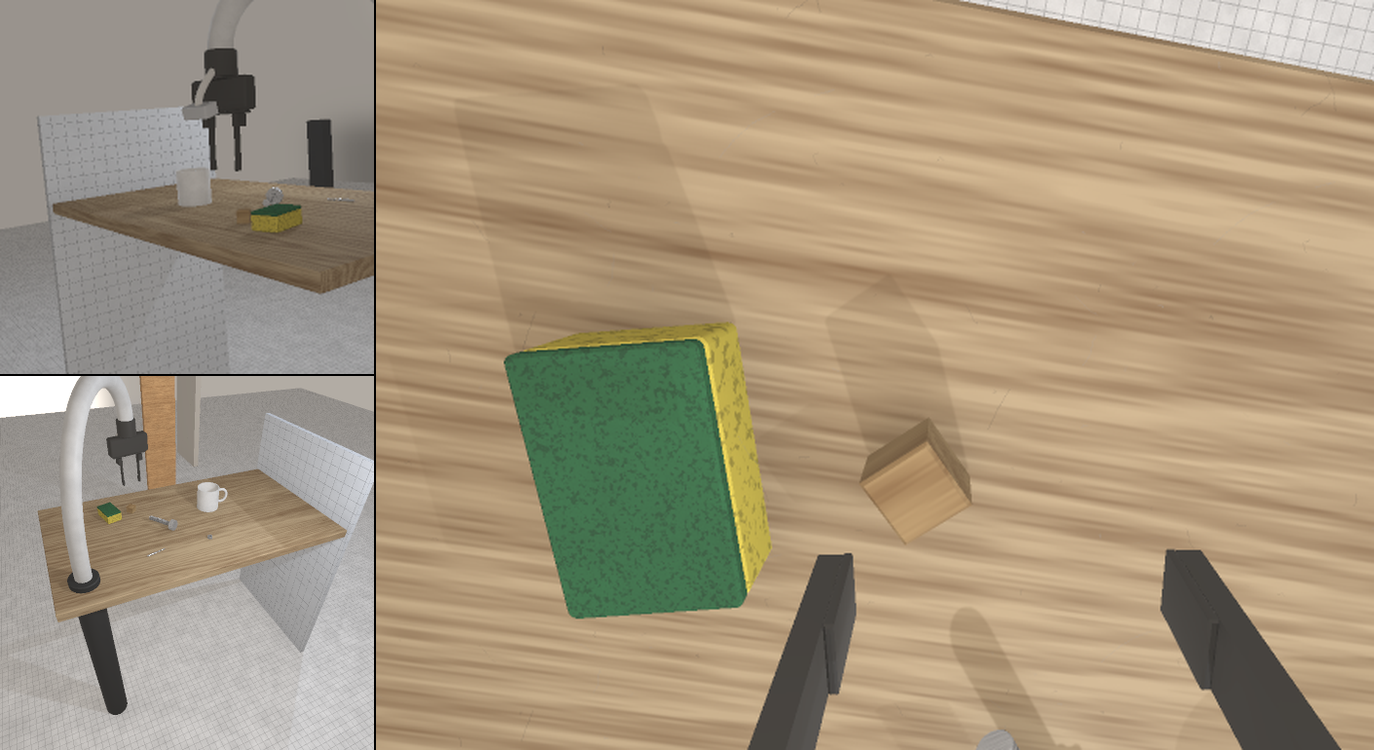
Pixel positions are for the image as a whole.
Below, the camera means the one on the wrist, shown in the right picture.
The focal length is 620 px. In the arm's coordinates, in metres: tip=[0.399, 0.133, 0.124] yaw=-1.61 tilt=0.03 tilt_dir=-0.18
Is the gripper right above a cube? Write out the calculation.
Cube: pixel (916, 481)
Where the gripper would land: (980, 409)
Offset right in the picture ≈ -0.021 m
Offset up in the picture ≈ -0.015 m
Picture right, in the arm's axes = (cos(yaw), sin(yaw)) = (cos(-1.61), sin(-1.61)) = (-0.039, -0.999)
Picture up, in the arm's axes = (-sin(yaw), cos(yaw)) = (0.999, -0.039)
Move = offset right × picture right + offset up × picture up = -0.021 × (-0.039, -0.999) + (-0.015) × (0.999, -0.039) = (-0.014, 0.022) m
New position = tip + move = (0.399, 0.133) + (-0.014, 0.022) = (0.385, 0.155) m
Distance to move = √((-0.014)² + 0.022²) = 0.026 m
Lined up (within 0.02 m)? 0.026 ≥ 0.02, so no
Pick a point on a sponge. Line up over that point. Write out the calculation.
Sponge: pixel (644, 468)
Where the gripper would land: (980, 409)
Offset right in the picture ≈ -0.101 m
Offset up in the picture ≈ -0.005 m
Picture right, in the arm's axes = (cos(yaw), sin(yaw)) = (cos(-1.61), sin(-1.61)) = (-0.039, -0.999)
Picture up, in the arm's axes = (-sin(yaw), cos(yaw)) = (0.999, -0.039)
Move = offset right × picture right + offset up × picture up = -0.101 × (-0.039, -0.999) + (-0.005) × (0.999, -0.039) = (-0.001, 0.101) m
New position = tip + move = (0.399, 0.133) + (-0.001, 0.101) = (0.398, 0.234) m
Distance to move = √((-0.001)² + 0.101²) = 0.101 m
Already lined up (within 0.02 m)? 0.101 ≥ 0.02, so no
